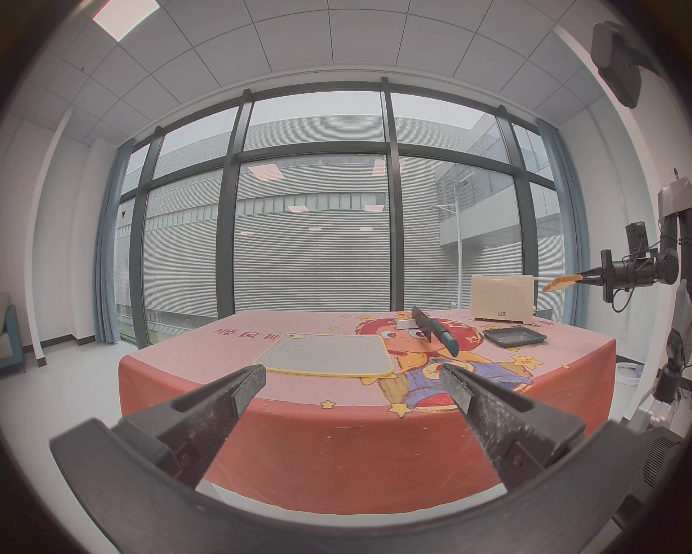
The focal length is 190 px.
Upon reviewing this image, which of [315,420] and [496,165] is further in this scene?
[496,165]

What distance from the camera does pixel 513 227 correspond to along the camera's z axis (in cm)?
130.5

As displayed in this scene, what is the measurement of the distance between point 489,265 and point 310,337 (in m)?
1.710

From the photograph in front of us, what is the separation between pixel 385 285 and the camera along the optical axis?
1.526 metres

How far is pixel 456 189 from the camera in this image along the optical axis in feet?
4.764

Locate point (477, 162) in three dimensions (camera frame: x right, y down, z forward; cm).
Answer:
(125.3, -107.8, 140.1)

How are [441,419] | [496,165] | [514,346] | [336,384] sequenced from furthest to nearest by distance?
[496,165]
[514,346]
[336,384]
[441,419]

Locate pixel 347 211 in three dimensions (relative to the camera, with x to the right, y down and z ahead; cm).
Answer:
(1.5, -52.8, 152.1)

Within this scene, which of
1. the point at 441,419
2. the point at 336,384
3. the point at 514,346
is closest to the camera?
the point at 441,419

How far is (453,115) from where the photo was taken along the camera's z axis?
4.648 feet

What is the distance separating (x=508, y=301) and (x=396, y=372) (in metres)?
0.496

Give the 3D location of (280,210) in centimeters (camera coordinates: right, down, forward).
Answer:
(-56.3, -56.0, 153.5)

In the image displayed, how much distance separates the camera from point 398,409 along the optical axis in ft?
0.669

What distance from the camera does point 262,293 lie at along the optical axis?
1.556 meters

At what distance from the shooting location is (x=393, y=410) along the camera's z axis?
0.660 feet

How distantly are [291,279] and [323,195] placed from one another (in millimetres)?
767

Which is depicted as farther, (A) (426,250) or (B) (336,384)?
(A) (426,250)

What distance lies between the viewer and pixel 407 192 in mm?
1478

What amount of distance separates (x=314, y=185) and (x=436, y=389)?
1.646 m

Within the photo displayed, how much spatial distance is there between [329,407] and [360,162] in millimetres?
1736

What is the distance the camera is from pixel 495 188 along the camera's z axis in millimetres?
1418

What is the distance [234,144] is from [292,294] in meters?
1.531

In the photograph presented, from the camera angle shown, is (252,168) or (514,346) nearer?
(514,346)
